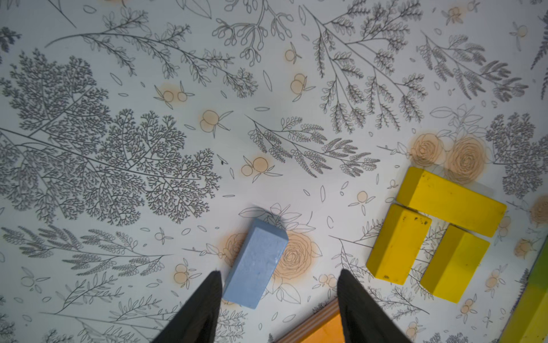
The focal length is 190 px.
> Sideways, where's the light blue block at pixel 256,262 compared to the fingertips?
Left: 0.015 metres
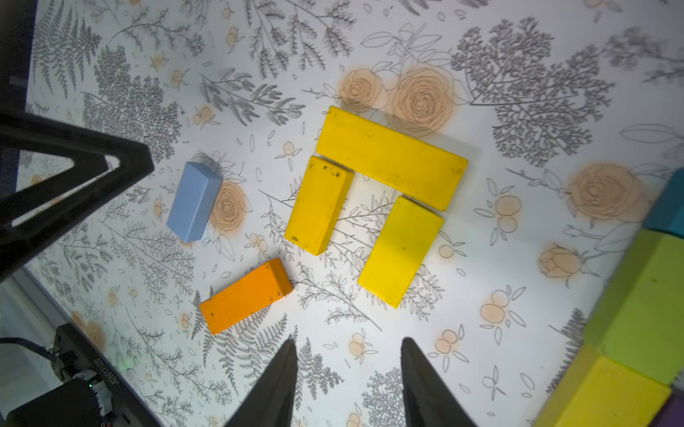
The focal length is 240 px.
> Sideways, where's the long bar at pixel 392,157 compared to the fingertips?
Right: 0.027 metres
